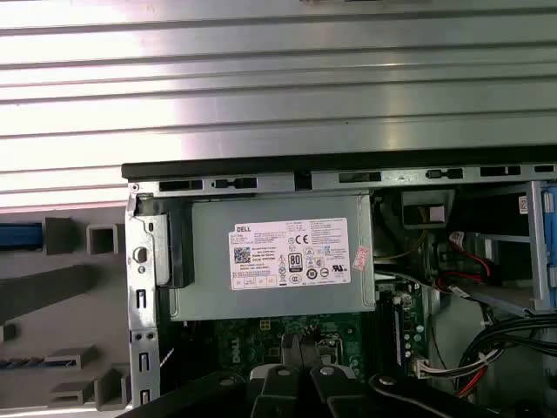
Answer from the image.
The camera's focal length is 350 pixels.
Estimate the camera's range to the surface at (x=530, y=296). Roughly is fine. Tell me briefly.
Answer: Roughly 25 cm from the viewpoint.
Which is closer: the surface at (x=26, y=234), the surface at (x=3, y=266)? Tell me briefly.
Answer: The surface at (x=26, y=234) is nearer.
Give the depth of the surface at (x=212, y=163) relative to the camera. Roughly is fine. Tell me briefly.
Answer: Looks like 21 cm.
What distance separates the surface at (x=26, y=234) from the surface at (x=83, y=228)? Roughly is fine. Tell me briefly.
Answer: ~6 cm
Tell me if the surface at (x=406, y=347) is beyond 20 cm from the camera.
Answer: Yes.
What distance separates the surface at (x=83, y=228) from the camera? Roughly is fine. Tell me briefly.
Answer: It's about 37 cm away.
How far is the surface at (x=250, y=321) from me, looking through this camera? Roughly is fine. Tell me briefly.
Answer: 36 cm, roughly.
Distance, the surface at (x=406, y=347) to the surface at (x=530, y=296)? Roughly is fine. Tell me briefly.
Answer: That's roughly 13 cm.
